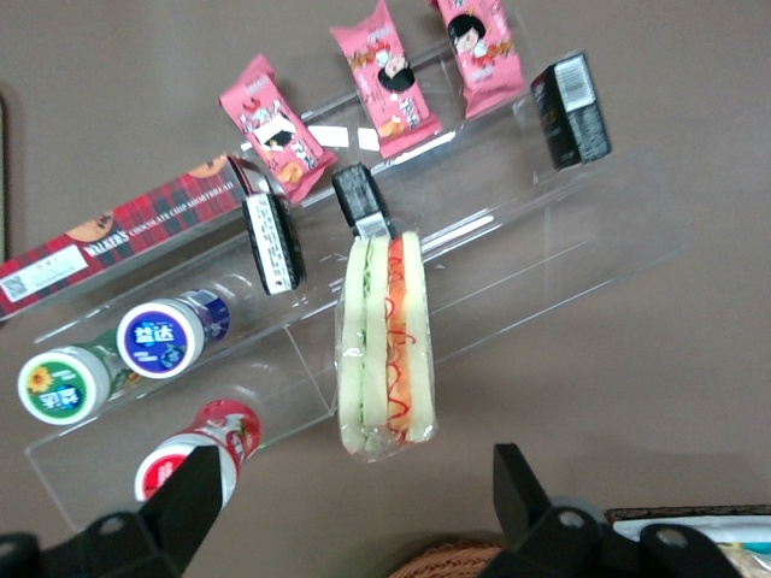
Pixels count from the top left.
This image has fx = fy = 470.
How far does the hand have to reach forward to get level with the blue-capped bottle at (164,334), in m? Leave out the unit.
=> 0.164
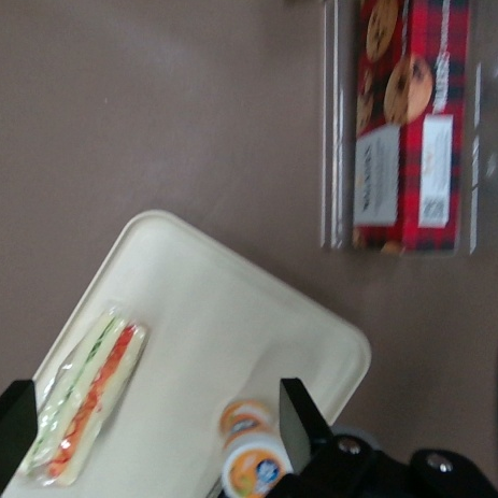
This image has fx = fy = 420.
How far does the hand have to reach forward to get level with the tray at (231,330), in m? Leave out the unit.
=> 0.238
